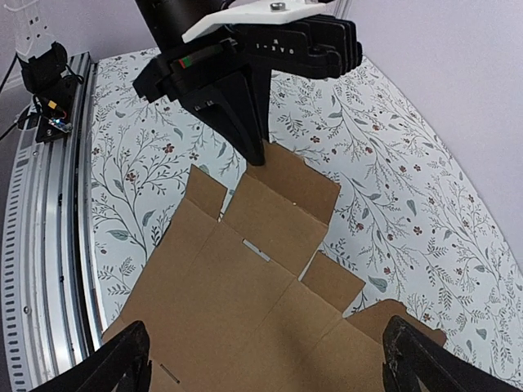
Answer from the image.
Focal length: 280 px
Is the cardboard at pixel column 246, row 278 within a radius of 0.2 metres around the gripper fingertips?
yes
